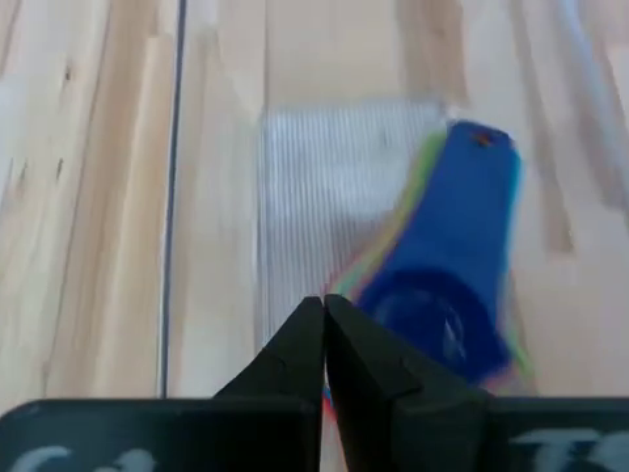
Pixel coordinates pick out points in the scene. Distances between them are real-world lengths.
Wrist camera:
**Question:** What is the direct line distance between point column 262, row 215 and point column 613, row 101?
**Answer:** The real-world distance between point column 262, row 215 and point column 613, row 101 is approximately 0.225 meters.

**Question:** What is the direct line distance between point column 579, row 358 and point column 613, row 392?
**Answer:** The real-world distance between point column 579, row 358 and point column 613, row 392 is approximately 0.021 meters.

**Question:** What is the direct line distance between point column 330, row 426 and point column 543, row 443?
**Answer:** The real-world distance between point column 330, row 426 and point column 543, row 443 is approximately 0.198 meters.

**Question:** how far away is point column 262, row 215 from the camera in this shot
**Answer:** Point column 262, row 215 lies at roughly 0.256 meters from the camera.

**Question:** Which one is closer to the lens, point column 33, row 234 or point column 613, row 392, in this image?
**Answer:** Out of point column 33, row 234 and point column 613, row 392, closest to the camera is point column 613, row 392.

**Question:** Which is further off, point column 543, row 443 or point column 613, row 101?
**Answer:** In terms of distance to the camera, between point column 543, row 443 and point column 613, row 101 the larger belongs to point column 613, row 101.

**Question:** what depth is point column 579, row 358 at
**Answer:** In this image, the depth of point column 579, row 358 is roughly 0.224 meters.

